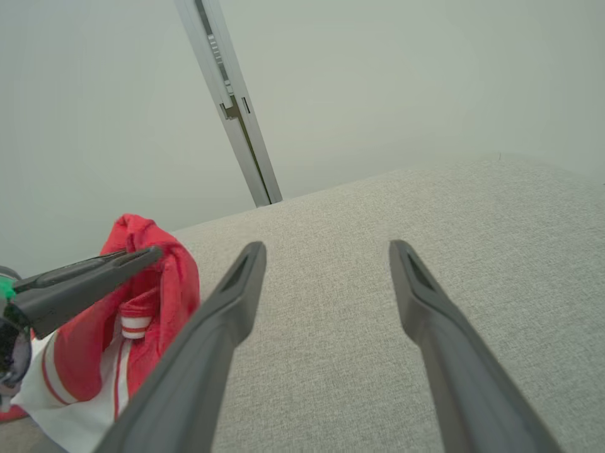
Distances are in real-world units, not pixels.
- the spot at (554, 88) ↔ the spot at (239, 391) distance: 91.7cm
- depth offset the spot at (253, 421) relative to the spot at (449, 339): 13.6cm
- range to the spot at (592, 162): 79.2cm
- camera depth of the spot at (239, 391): 22.5cm
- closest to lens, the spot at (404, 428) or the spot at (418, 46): the spot at (404, 428)
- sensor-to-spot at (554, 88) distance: 69.6cm
